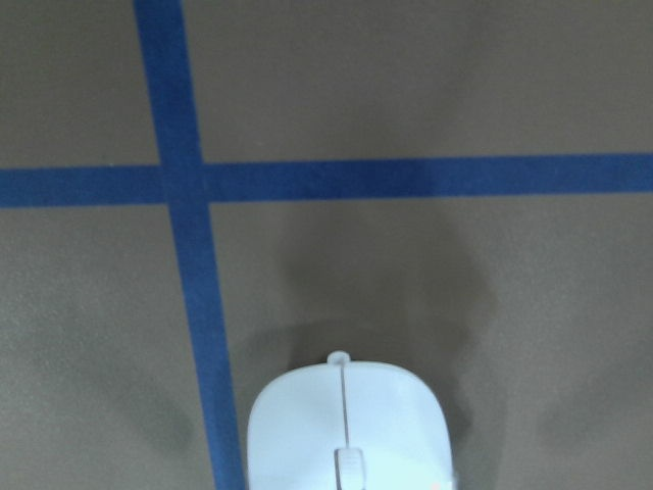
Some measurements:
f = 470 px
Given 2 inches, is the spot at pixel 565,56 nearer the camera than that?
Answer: no
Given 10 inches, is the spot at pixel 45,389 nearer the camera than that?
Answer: yes
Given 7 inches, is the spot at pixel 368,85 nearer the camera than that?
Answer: yes
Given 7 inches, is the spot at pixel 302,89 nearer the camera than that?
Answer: yes
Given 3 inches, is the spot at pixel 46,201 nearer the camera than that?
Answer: no
